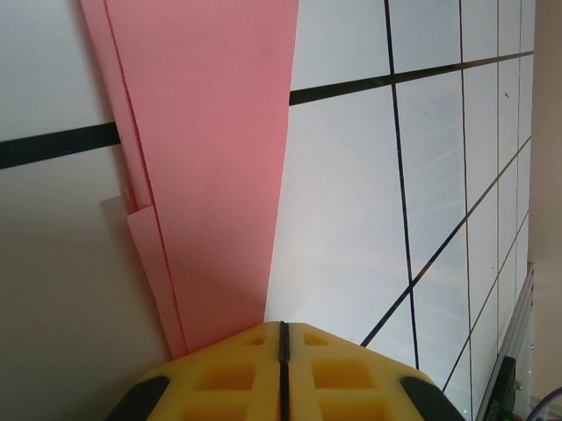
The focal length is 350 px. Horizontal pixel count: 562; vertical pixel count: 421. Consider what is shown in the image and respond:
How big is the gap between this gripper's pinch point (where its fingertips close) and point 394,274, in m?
0.084

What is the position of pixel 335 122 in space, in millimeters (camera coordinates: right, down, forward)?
(19, -30, 116)

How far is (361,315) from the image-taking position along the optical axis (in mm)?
139

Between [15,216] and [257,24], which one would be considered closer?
[15,216]

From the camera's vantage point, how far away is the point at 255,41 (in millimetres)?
85

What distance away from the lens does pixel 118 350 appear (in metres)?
0.069

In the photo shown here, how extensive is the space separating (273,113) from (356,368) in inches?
2.55

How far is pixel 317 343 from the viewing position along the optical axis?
80 millimetres

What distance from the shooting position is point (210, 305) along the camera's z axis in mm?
82

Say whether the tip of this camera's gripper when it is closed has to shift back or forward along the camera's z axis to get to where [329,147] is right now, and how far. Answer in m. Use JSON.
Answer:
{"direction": "forward", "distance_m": 0.022}

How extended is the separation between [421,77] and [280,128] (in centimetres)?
10.9

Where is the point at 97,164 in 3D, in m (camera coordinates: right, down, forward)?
(-0.033, -0.009, 0.063)

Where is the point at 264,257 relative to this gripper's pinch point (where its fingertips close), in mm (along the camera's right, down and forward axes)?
(-5, -22, 0)

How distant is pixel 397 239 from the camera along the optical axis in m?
0.159

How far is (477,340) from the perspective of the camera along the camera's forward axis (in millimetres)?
295

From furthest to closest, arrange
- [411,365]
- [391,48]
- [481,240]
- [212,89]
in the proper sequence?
[481,240] > [411,365] > [391,48] > [212,89]

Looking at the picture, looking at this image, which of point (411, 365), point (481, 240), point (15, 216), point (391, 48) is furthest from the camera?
point (481, 240)

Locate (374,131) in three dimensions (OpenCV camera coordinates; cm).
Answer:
(3.8, -3.2, 13.7)

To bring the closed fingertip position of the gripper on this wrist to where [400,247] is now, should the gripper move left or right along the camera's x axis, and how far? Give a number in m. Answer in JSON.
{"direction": "right", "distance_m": 0.056}

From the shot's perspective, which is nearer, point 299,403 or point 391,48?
point 299,403

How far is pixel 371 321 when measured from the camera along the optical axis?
0.147 meters

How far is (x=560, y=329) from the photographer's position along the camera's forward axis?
55.9cm

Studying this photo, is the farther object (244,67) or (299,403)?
(244,67)

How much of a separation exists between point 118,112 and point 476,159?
256mm

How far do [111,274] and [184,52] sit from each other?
4.7 cm

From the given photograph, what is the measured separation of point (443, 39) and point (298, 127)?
13.6 cm

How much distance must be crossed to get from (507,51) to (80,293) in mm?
375
